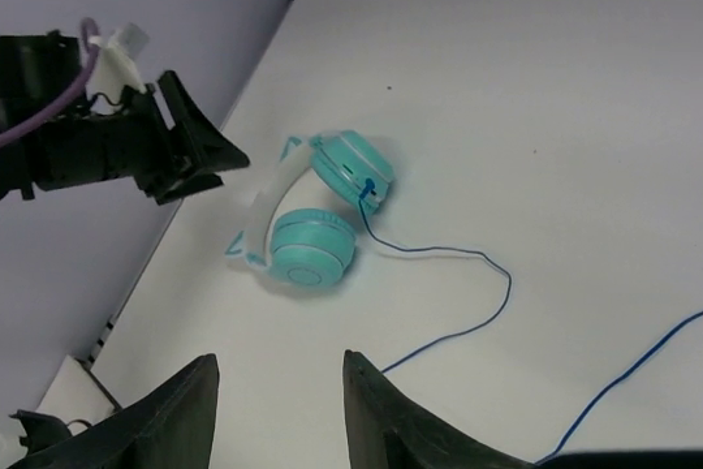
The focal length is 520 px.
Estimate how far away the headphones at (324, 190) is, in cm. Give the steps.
Actual span ≈ 15.4 cm
Endpoints: (275, 279), (356, 133)
Apparent span = √((356 - 275)² + (279 - 133)²) = 167 px
Distance from the camera = focal length · actual span / apparent span = 520 · 15.4 / 167 = 48.0 cm
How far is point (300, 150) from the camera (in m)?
0.59
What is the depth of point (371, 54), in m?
0.62
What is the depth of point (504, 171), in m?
0.44
